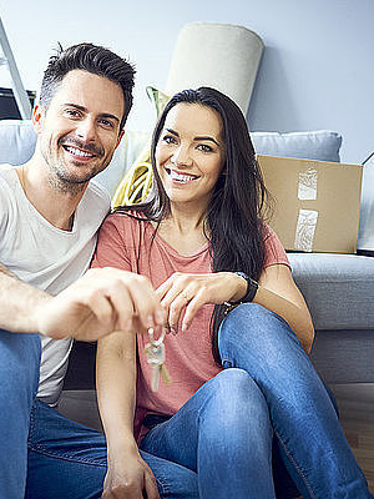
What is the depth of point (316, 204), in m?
2.080
